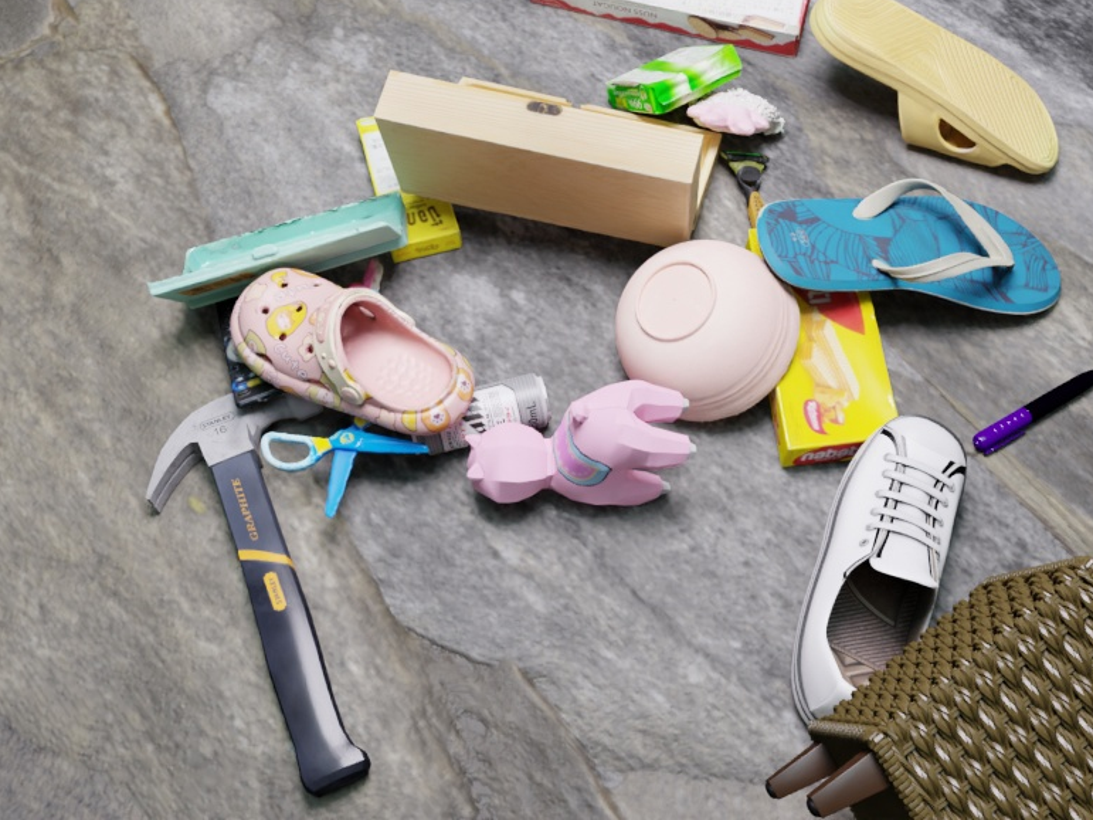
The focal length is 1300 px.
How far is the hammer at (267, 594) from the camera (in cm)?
93.6
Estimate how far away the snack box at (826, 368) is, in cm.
105.6
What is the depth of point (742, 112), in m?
1.149
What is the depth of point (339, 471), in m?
0.964
